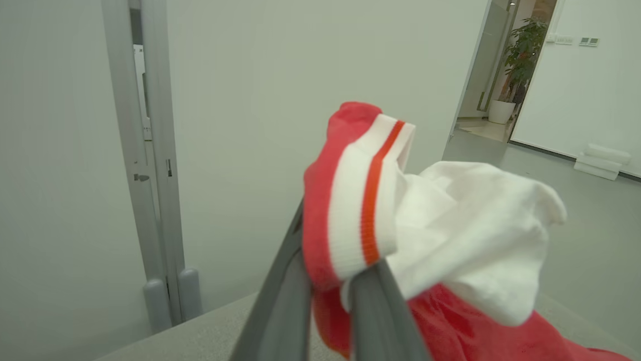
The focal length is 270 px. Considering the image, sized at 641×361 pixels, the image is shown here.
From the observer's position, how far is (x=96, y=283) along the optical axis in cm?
40.5

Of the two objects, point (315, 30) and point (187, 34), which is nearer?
point (187, 34)

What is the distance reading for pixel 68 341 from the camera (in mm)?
412

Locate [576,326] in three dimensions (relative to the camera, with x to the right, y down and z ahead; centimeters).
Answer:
(40.0, 22.9, 39.9)

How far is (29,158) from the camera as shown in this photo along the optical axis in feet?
1.005

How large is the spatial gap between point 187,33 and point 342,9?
0.255 m

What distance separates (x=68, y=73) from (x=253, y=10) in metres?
0.240

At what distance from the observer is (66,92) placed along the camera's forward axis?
29.9 cm

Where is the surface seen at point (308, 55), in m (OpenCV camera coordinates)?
(-0.019, -0.212, 0.451)

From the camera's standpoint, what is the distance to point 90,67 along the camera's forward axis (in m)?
0.302

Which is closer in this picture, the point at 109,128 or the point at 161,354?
the point at 161,354

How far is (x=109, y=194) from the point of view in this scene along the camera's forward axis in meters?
0.367

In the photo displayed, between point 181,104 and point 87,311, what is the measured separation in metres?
0.362

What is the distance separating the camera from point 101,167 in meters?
0.349

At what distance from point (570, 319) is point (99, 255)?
0.738m

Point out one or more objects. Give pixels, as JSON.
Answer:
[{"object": "grey post", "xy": [163, 136]}]

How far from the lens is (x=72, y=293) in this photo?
0.396 meters
